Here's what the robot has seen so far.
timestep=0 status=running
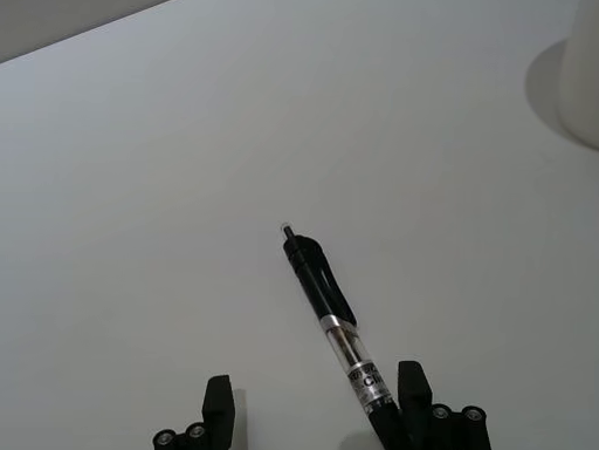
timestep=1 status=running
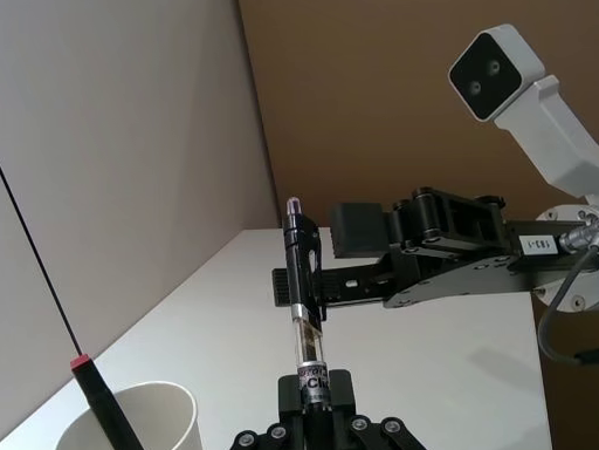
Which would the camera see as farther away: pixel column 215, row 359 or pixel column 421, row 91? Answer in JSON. {"value": "pixel column 421, row 91"}
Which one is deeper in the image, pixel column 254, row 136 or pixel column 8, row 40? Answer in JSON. {"value": "pixel column 254, row 136"}
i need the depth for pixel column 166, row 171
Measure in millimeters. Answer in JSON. {"value_mm": 715}
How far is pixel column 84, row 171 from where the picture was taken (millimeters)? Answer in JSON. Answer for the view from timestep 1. {"value_mm": 574}
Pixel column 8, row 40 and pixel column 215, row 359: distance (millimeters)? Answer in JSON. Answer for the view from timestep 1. {"value_mm": 410}
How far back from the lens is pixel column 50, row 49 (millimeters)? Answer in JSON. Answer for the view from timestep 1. {"value_mm": 527}
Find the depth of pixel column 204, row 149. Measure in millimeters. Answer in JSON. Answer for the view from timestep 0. {"value_mm": 265}
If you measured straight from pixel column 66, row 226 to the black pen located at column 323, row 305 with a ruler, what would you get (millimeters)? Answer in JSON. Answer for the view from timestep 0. {"value_mm": 148}
